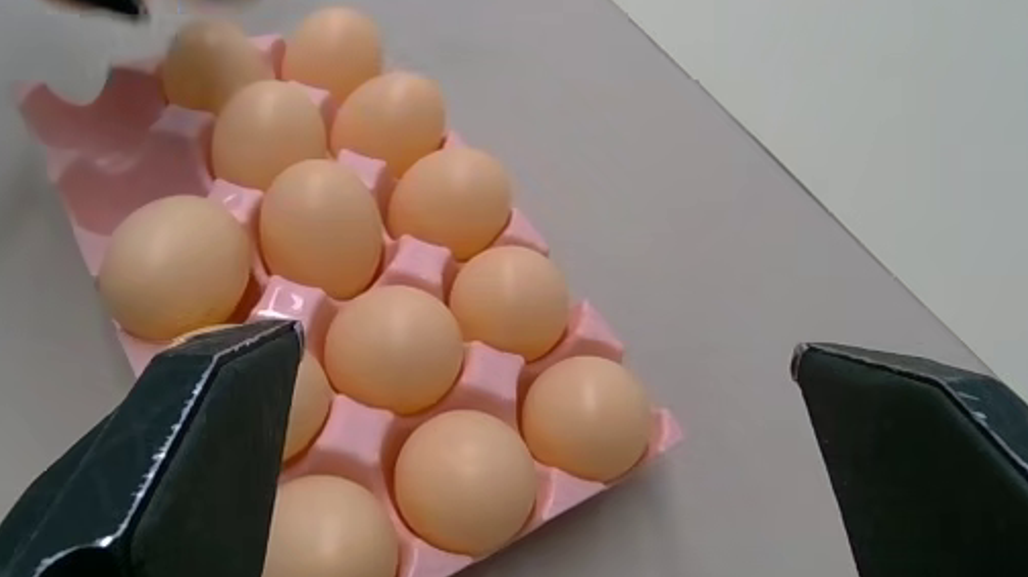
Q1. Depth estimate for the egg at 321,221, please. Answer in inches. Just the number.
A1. 10.3

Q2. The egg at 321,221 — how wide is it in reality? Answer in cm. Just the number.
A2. 4.1

